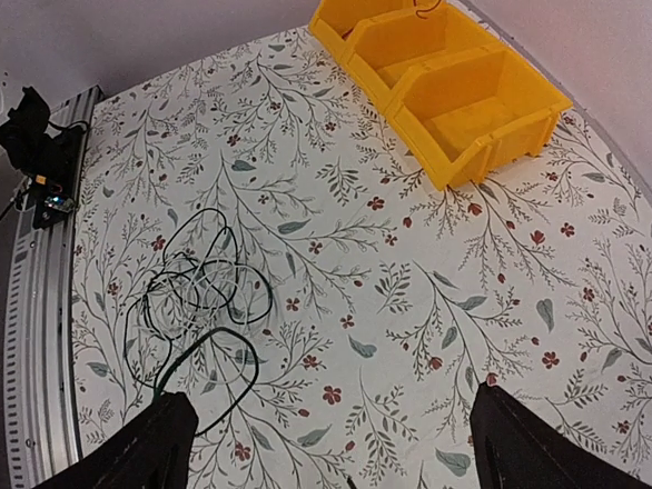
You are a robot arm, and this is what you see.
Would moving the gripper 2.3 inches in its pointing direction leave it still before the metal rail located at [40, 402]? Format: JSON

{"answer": true}

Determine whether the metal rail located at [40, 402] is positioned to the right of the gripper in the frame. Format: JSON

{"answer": false}

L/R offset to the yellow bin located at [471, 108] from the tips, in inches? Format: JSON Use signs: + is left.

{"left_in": -7.4}

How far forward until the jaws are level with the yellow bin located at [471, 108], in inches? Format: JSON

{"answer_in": 15.9}

